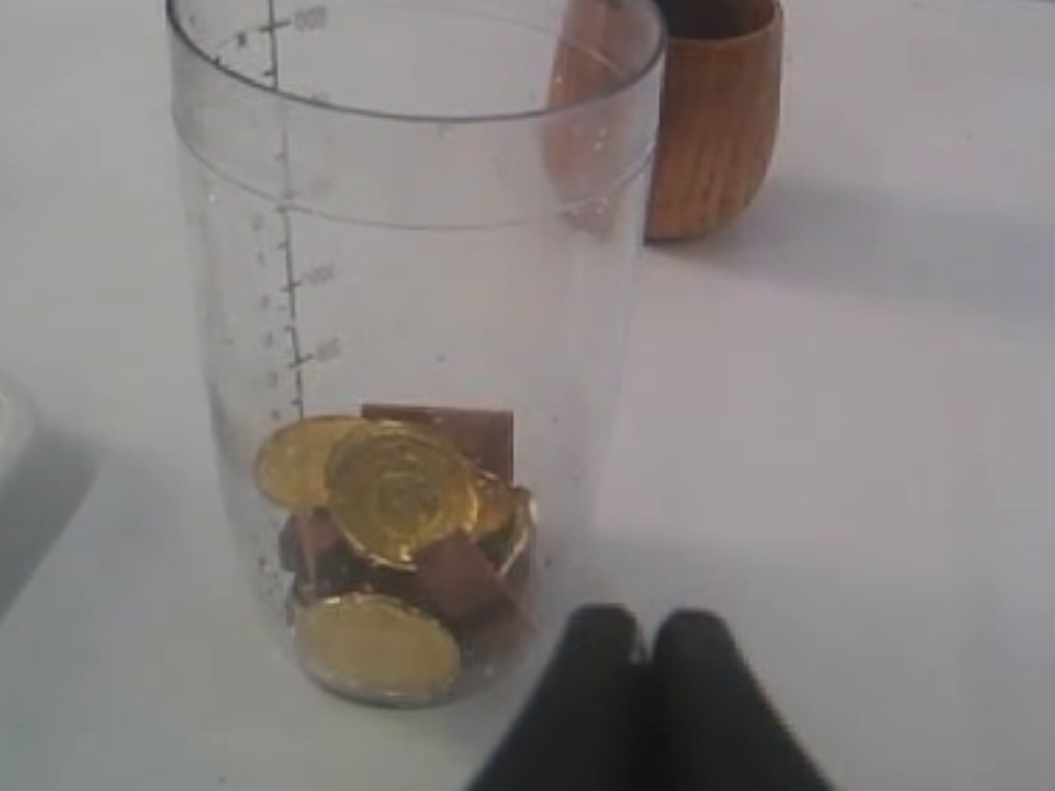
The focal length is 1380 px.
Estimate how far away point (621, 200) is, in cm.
25.2
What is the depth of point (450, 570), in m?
0.283
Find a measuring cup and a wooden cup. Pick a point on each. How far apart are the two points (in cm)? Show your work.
Measuring cup: pixel (433, 287), depth ≈ 23.4 cm
Wooden cup: pixel (728, 26), depth ≈ 46.5 cm
Gap across the image ≈ 12.2 cm
Depth gap = 46.5 − 23.4 = 23.1 cm
Distance = √(gap across the image² + depth gap²) = √(12.2² + 23.1²) = 26.1 cm
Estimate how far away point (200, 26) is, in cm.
24.5
